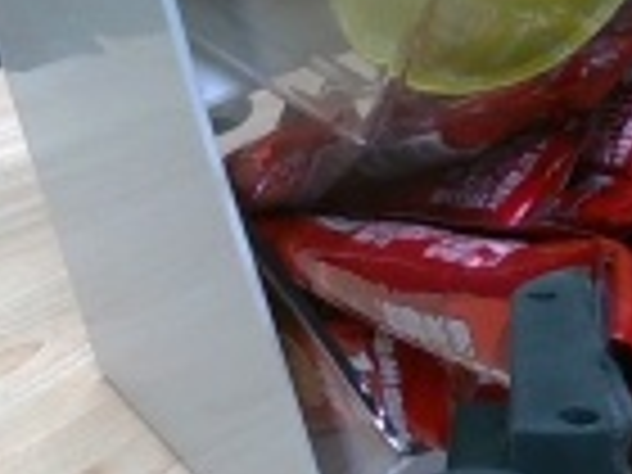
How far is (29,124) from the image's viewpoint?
24.8 cm

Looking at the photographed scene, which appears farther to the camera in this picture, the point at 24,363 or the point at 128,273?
the point at 24,363

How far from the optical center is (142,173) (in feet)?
0.659

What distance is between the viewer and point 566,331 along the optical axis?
0.306 feet

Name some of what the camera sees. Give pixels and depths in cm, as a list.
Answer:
- red sachet [453, 282]: 13.9 cm
- white dispenser box [155, 182]: 19.7 cm

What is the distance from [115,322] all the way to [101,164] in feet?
0.200

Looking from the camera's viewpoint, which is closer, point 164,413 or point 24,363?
point 164,413

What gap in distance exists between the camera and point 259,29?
0.512ft

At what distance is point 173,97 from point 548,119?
0.063 m

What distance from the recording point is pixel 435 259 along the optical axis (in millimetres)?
150

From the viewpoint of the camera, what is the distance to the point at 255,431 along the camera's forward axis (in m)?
0.213

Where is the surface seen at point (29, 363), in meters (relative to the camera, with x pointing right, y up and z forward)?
(-0.082, -0.038, 0.312)

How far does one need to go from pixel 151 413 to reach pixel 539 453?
211 millimetres

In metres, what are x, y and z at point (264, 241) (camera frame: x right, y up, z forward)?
(-0.008, -0.001, 0.182)

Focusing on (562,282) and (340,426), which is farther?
(340,426)

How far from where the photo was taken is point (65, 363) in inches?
12.21

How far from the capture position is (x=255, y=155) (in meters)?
0.169

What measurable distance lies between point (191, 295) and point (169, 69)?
0.055 meters
